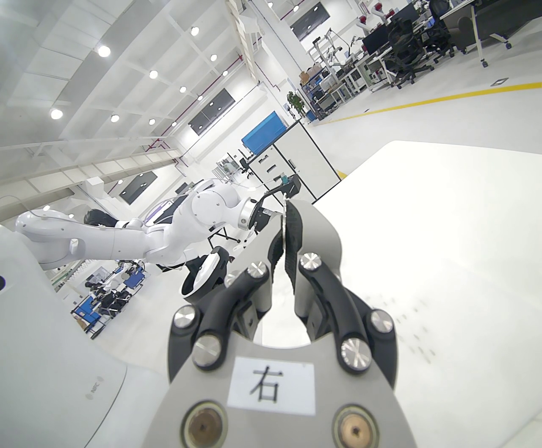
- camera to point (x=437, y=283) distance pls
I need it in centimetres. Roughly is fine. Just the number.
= 27
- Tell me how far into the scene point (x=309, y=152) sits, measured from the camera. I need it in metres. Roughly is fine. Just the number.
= 1.97
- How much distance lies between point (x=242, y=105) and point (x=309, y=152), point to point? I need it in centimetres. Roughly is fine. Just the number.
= 498
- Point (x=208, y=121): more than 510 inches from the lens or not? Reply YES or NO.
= NO.
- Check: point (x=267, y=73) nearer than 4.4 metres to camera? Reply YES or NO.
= NO.
